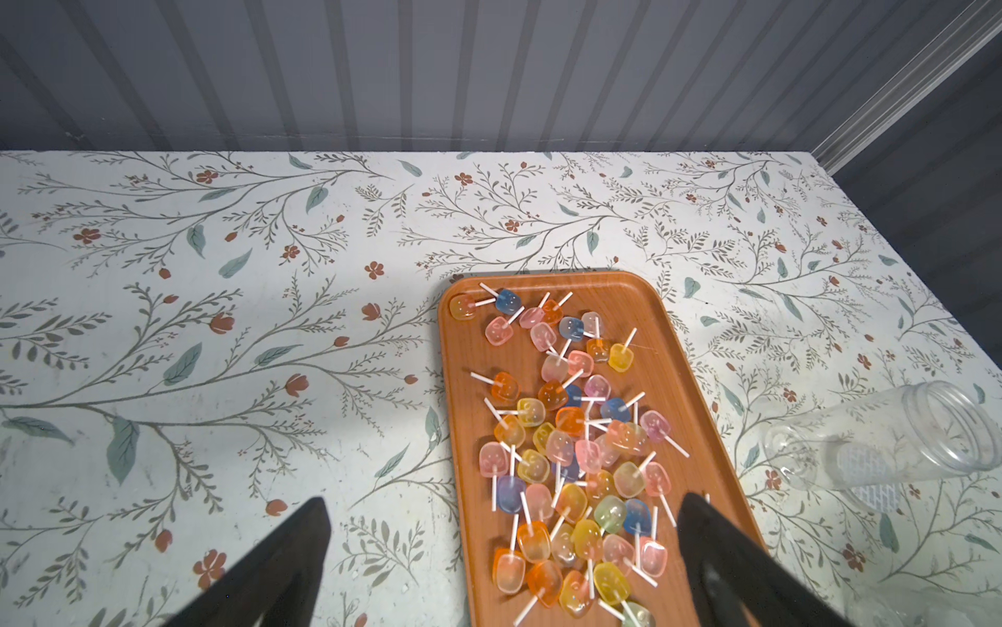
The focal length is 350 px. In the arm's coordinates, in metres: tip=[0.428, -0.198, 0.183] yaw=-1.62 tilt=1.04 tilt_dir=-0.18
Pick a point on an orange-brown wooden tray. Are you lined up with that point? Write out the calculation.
Orange-brown wooden tray: pixel (617, 294)
Spot straight below the gripper: (446, 531)
Error right in the image ≈ 0.154 m
Error up in the image ≈ 0.192 m
Image right, in the arm's axes = (cos(yaw), sin(yaw)) = (cos(-1.62), sin(-1.62)) = (-0.049, -0.999)
Image up, in the arm's axes = (-sin(yaw), cos(yaw)) = (0.999, -0.049)
Move = error right × image right + error up × image up = 0.154 × (-0.049, -0.999) + 0.192 × (0.999, -0.049) = (0.184, -0.163) m
Target = tip + move = (0.428, -0.198) + (0.184, -0.163) = (0.612, -0.361) m
Distance to move = √(0.184² + (-0.163)²) = 0.246 m
Lined up (within 0.02 m)? 0.246 ≥ 0.02, so no
